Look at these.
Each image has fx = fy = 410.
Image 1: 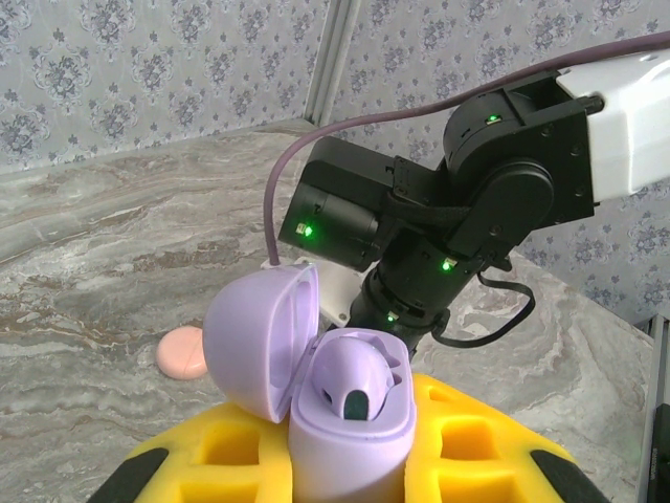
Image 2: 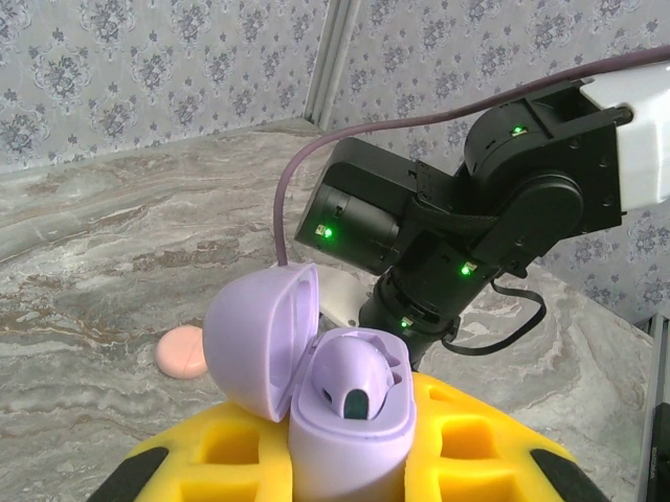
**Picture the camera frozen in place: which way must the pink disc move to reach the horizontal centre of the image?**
Right.

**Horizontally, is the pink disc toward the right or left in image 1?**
Left.

